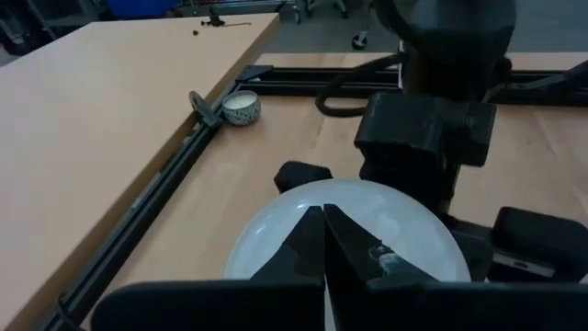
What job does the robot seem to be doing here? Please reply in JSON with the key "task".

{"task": "handling or reaching for a pale, round, plate-like object at a wooden workbench"}

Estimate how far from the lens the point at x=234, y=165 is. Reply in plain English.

The distance from the camera to the point at x=234, y=165 is 37 cm.

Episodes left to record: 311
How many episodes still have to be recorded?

There are 311 episodes left to record.

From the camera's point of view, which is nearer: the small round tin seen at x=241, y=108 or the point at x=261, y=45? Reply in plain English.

Between the point at x=261, y=45 and the small round tin seen at x=241, y=108, the nearer to the camera turns out to be the small round tin seen at x=241, y=108.

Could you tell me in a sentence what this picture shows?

A close-up view from a robot's gripper shows its dark fingers in front of a pale round object, with black robot hardware and light wooden surfaces behind.

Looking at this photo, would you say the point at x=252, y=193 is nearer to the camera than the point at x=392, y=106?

Nope

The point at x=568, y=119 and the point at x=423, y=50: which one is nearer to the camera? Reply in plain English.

Between the point at x=568, y=119 and the point at x=423, y=50, the one closer to the camera is the point at x=423, y=50.

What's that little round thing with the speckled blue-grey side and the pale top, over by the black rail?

It looks like a small patterned cup or tin.

